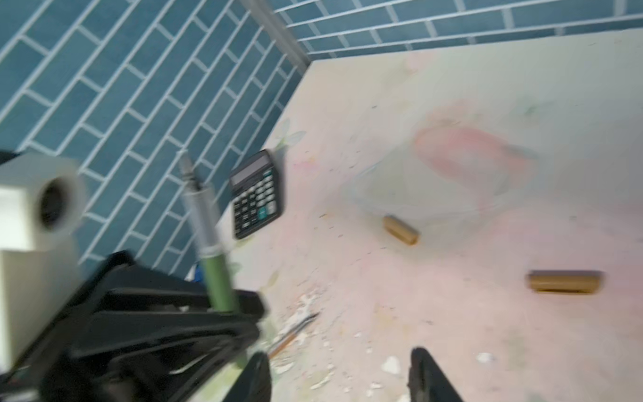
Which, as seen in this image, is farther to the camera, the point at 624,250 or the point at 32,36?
the point at 32,36

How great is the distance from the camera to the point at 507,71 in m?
0.436

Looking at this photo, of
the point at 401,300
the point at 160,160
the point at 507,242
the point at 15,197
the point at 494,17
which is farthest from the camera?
the point at 160,160

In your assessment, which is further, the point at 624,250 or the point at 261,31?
the point at 261,31

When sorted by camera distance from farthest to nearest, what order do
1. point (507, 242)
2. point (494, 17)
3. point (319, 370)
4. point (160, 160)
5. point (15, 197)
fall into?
point (160, 160)
point (494, 17)
point (319, 370)
point (507, 242)
point (15, 197)

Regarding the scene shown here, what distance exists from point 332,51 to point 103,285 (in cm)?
69.3

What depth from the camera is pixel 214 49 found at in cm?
68.1

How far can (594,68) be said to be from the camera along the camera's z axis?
36.5 cm

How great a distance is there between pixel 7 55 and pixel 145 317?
1.906 feet

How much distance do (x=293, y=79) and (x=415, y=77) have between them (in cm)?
38.5

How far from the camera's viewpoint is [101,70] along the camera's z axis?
1.859 ft

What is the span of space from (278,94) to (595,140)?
0.656 meters

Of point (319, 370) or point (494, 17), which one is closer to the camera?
point (319, 370)

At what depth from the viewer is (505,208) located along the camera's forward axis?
14.25 inches

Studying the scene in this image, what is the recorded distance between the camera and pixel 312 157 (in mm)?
618

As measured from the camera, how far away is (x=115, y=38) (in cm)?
56.8

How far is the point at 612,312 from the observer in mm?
272

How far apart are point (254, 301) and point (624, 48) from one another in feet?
1.592

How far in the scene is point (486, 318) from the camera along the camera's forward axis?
1.080ft

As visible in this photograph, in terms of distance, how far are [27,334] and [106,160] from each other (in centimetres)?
55.5

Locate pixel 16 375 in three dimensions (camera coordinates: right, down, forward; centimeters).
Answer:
(-11.5, 6.1, 12.9)

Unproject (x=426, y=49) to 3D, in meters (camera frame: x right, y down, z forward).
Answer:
(0.191, -0.255, 0.553)

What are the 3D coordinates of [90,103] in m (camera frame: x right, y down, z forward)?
(-0.402, -0.162, 0.568)
